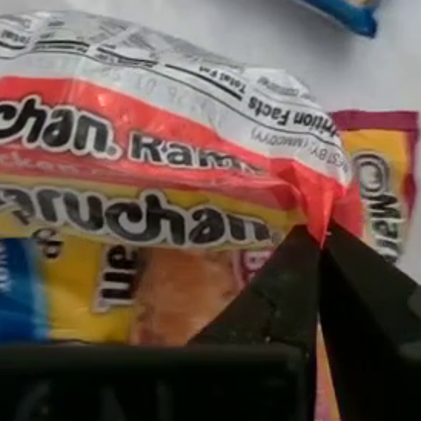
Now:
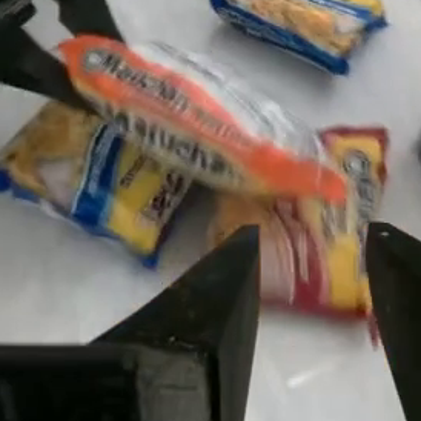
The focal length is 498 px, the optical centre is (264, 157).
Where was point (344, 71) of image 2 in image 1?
[369, 30]
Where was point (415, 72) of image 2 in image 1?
out of view
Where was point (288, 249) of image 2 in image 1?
hidden
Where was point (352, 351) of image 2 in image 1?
out of view
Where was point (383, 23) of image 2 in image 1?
out of view
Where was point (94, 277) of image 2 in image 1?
out of view
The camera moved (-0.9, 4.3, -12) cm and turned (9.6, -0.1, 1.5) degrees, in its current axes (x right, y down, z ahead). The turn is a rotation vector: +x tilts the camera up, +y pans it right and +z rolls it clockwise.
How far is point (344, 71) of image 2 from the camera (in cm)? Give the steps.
Same point in image 1: (369, 30)
Lens distortion: small
With the camera's turn undone = (369, 30) rotated by (-9.6, 0.1, -1.5) degrees = (365, 113)
Shift in y = 113 − 71 = 42 px
Pixels from centre = 113 − 157 = -44 px
Depth = (focal length × move down − pixels from centre × move ahead) / shift = (498 × 4.3 − (-44) × (-12)) / 42 = (2141.4 − 528) / 42 = 1613.4 / 42 = 38.4 cm
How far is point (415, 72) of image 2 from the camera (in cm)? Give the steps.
Same point in image 1: out of view, so can't triangulate
Estimated depth ≈ 42.9 cm
